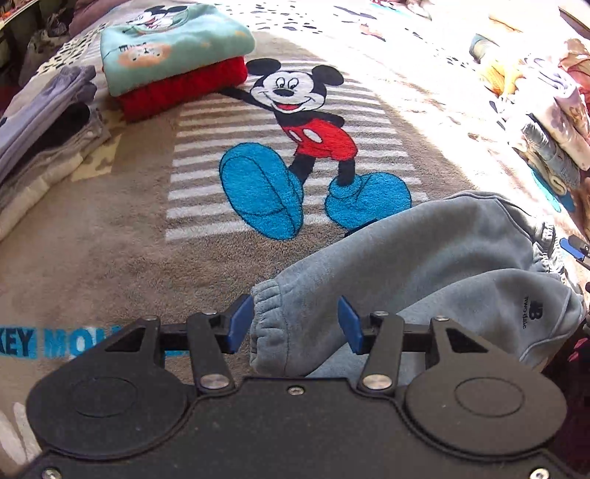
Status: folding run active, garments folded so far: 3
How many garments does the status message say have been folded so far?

3 garments

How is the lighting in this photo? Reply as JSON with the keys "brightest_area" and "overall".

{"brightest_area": "upper right", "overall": "bright but uneven, with strong light on part of the blanket"}

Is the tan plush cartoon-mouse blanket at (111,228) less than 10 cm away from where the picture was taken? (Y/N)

N.

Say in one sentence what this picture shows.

A black gripper with blue fingertips is over a gray sweat garment lying on a tan Mickey Mouse blanket, with folded clothes around it.

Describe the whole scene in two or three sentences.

A brown blanket with a cartoon mouse in red shorts and big blue shoes covers the surface. A gray garment with elastic cuffs lies loosely on it near the gripper, while folded clothes are stacked at the upper left and along the left edge. More clothes are piled along the right side.

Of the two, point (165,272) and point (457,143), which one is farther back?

Point (457,143).

